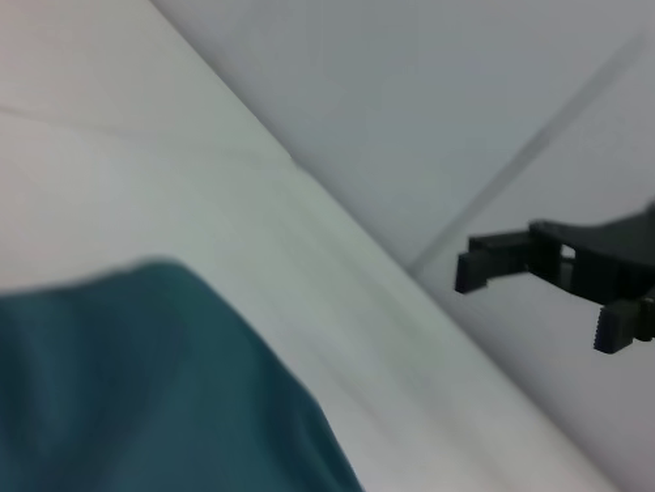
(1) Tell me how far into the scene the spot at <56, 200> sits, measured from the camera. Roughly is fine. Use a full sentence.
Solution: The spot at <56, 200> lies at roughly 475 mm from the camera.
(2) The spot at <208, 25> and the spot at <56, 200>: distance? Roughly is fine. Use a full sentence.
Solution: Between the spot at <208, 25> and the spot at <56, 200>, the distance is 579 mm.
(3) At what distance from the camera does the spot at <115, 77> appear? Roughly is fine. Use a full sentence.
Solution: The range from the camera to the spot at <115, 77> is 714 mm.
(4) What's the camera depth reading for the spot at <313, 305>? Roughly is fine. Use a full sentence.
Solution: In this image, the depth of the spot at <313, 305> is roughly 635 mm.
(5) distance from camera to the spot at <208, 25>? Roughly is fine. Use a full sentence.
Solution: The spot at <208, 25> sits 996 mm from the camera.
